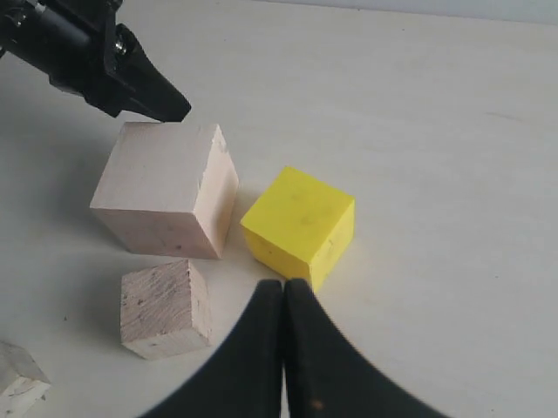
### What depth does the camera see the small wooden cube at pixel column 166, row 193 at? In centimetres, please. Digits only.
30.1

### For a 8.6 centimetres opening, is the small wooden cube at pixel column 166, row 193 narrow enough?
No

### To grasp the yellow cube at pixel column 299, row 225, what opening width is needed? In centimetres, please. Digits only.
7.9

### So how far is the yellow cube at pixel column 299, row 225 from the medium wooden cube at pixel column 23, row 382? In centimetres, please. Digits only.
21.5

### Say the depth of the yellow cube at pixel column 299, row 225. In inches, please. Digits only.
11.8

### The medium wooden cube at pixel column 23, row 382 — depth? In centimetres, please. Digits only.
29.4

